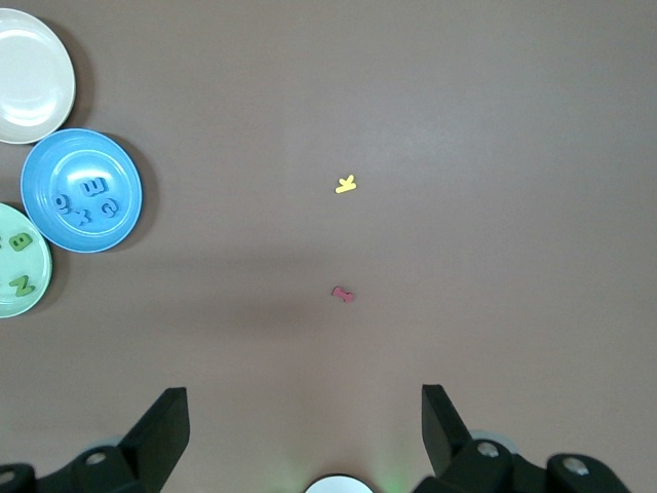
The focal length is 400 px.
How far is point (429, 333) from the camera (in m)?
0.679
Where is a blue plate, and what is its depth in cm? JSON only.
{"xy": [80, 185], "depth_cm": 65.3}
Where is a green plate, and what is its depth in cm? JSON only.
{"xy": [26, 261], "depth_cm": 66.5}
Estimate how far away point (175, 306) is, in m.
0.686
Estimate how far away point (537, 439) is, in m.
0.703
